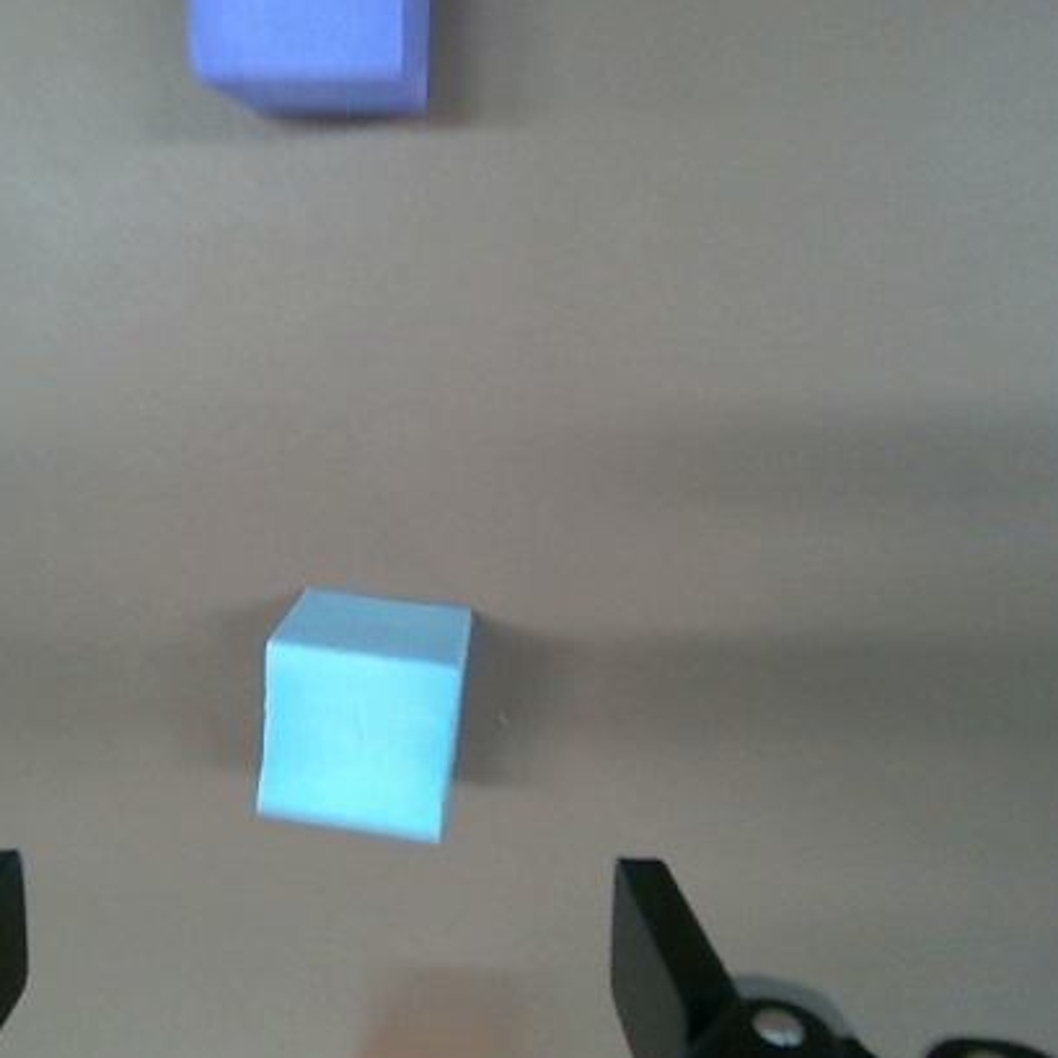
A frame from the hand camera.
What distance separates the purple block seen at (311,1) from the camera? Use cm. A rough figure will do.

27 centimeters

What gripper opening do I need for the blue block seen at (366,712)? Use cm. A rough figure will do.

6 centimeters

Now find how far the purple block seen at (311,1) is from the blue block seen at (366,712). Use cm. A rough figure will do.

21 centimeters

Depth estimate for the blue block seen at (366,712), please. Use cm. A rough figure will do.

32 centimeters

